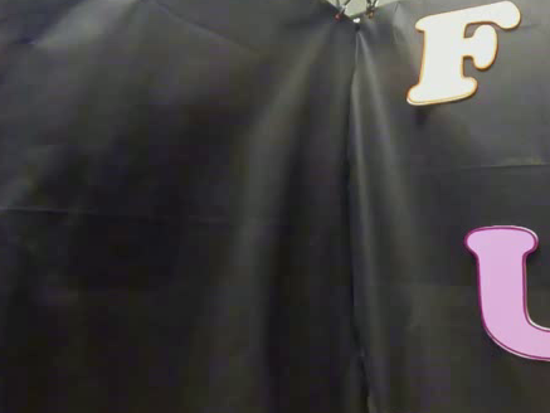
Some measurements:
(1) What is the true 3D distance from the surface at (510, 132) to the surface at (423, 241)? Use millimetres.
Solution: 348 mm
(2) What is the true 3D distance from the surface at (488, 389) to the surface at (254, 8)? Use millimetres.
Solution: 1210 mm
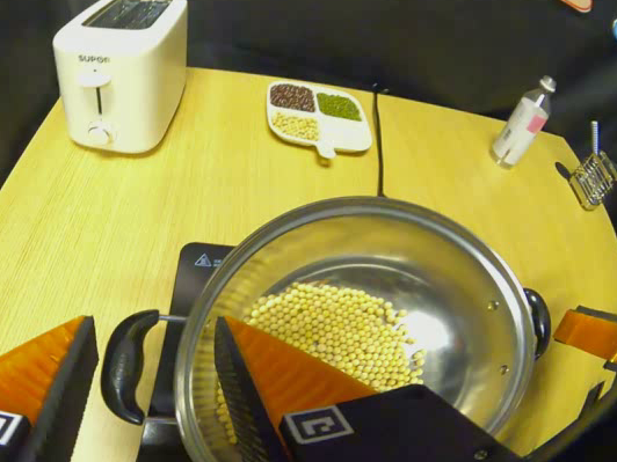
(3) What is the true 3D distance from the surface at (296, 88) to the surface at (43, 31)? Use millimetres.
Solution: 460 mm
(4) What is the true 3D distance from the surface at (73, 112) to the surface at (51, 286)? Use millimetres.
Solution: 234 mm
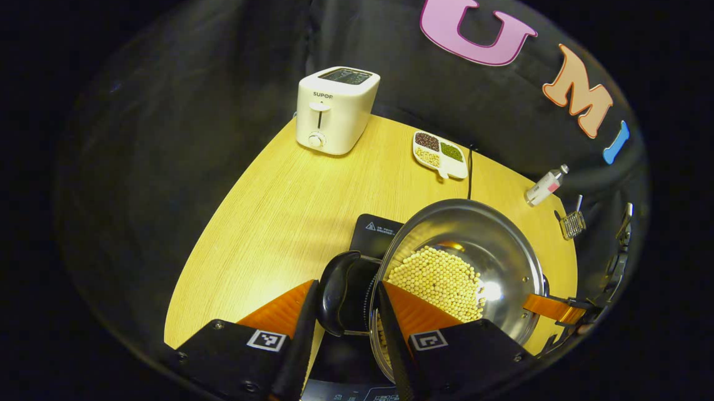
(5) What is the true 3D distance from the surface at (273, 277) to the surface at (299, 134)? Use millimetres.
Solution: 310 mm
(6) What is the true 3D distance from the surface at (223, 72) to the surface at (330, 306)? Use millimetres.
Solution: 487 mm
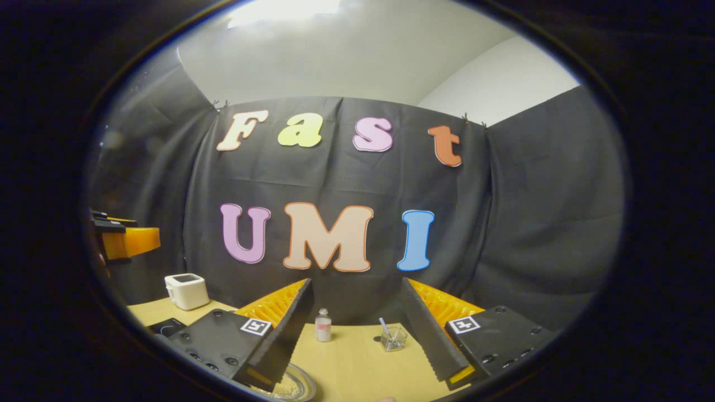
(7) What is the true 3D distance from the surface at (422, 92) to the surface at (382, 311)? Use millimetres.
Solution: 2595 mm
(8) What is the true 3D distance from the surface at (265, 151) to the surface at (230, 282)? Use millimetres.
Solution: 792 mm
